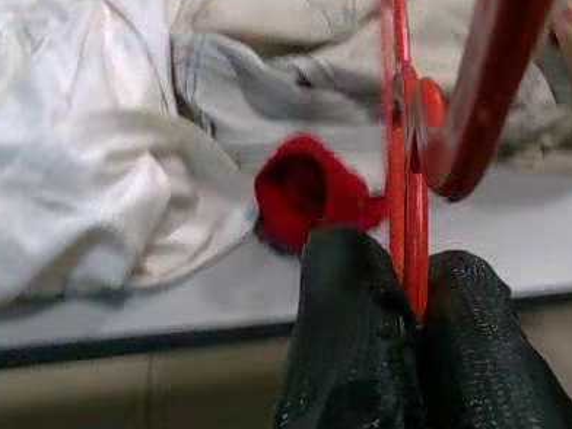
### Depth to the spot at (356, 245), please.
Roughly 0.077 meters

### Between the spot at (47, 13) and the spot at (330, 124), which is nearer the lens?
The spot at (330, 124)

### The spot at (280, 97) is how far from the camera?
Roughly 0.348 meters

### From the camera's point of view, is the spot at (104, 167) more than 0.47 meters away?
No

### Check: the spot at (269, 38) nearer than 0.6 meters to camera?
Yes

